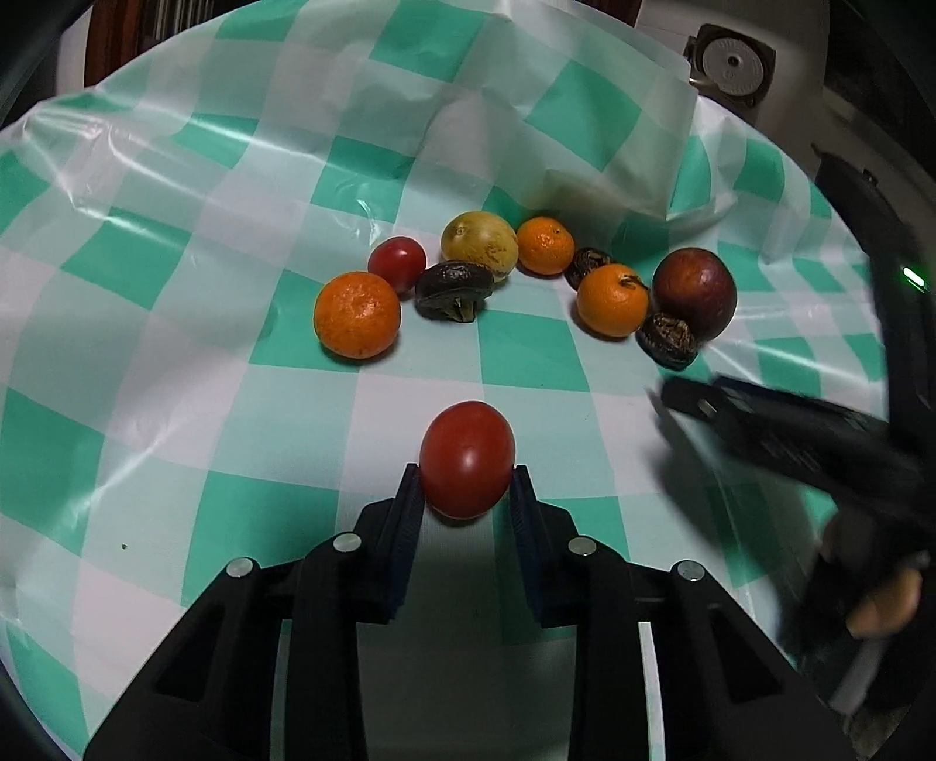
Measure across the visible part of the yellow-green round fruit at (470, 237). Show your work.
True size ≈ 4.6 cm
Opposite edges: (445, 226), (518, 257)
Apparent size = sqrt((518 - 445)^2 + (257 - 226)^2) = 79 px
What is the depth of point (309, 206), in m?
0.178
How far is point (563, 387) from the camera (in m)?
0.175
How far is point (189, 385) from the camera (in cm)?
12.4
